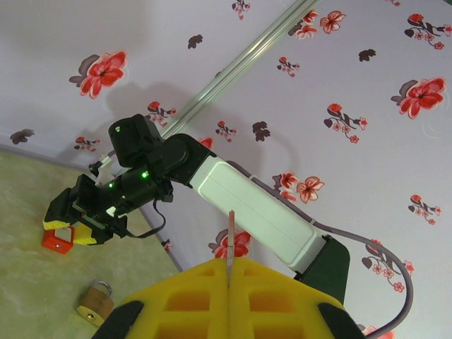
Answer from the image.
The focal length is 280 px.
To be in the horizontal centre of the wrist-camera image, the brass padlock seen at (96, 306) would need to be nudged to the right.
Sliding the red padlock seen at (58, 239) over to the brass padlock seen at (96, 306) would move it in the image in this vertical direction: down.
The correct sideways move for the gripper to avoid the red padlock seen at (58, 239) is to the right.
